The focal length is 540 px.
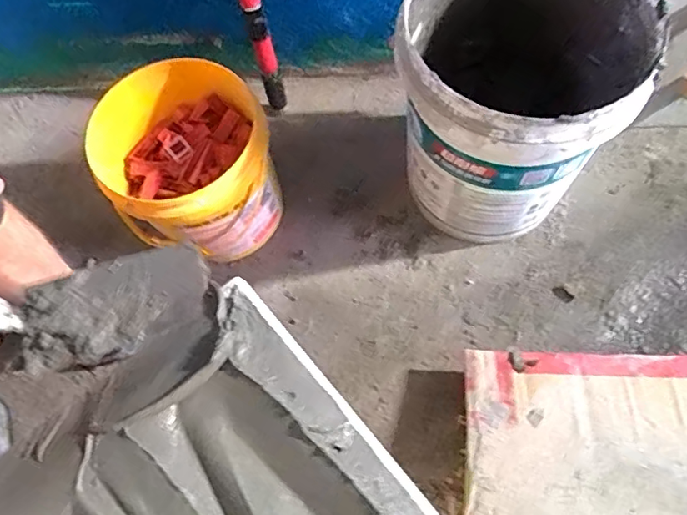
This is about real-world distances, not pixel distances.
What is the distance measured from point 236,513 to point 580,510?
467 millimetres

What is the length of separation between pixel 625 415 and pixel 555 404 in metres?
0.093

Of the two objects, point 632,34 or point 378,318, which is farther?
point 378,318

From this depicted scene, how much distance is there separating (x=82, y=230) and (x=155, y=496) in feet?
2.491

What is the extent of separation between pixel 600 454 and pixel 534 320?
223mm

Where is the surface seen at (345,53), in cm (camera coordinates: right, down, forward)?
(0.5, -38.1, 100.1)

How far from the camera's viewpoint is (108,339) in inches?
20.13

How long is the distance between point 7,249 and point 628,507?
0.812 metres

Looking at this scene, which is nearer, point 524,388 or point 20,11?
point 524,388

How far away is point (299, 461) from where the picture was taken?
0.435 m

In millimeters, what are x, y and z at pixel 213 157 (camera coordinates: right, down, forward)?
(-195, -150, 813)

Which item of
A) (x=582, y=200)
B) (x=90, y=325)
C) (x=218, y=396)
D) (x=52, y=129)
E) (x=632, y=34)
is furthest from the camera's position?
(x=52, y=129)

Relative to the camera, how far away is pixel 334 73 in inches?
41.06

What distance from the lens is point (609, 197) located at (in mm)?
921

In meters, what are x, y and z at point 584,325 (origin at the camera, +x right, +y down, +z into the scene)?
(0.381, 0.107, 0.829)

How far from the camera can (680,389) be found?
28.29 inches

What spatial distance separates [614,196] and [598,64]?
0.281m

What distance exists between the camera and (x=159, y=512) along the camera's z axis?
0.423 meters

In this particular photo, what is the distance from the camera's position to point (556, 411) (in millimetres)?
717

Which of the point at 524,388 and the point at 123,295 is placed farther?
the point at 524,388

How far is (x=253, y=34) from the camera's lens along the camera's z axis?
91.3 cm

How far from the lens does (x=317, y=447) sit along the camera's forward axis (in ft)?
1.431

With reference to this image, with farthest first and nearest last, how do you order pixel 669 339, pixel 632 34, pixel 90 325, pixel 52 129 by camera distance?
1. pixel 52 129
2. pixel 669 339
3. pixel 632 34
4. pixel 90 325
